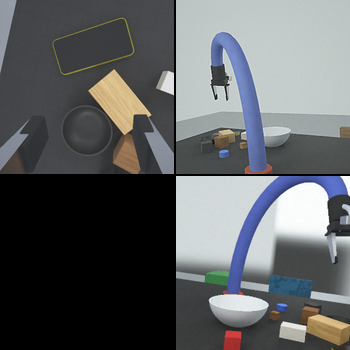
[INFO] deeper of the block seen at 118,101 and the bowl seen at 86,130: The bowl
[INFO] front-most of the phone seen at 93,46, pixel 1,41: The phone seen at 93,46
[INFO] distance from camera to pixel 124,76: 30.5 cm
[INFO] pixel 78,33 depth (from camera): 31.0 cm
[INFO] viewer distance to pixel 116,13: 29.8 cm
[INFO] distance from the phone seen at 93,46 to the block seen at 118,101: 12.0 cm
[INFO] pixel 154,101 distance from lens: 29.6 cm
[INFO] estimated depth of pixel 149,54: 29.1 cm
